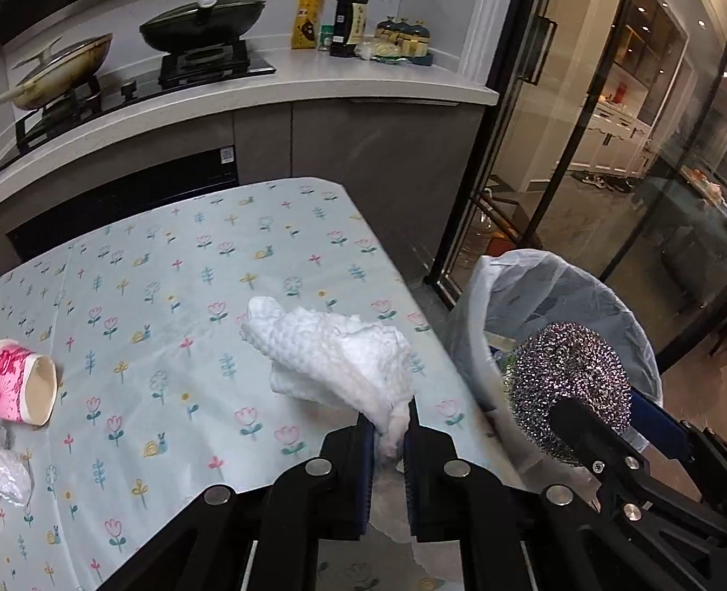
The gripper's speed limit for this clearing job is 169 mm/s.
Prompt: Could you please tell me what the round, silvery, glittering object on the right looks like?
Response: It looks like a ball of metal scouring wool.

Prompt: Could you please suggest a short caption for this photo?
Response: Robot tidying up in a kitchen

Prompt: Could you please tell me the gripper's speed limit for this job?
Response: 169 mm/s

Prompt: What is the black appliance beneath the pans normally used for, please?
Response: Cooking food

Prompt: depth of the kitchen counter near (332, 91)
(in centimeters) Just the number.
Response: 56.5

